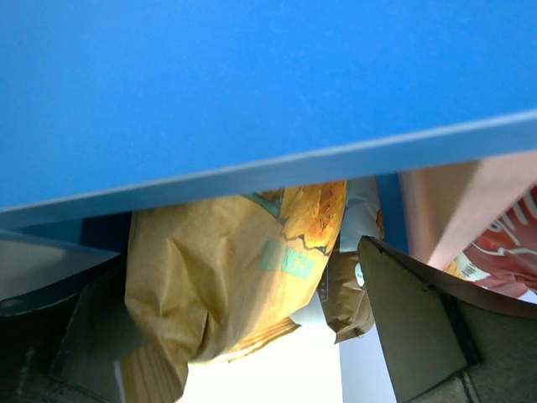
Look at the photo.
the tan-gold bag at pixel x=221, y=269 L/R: left
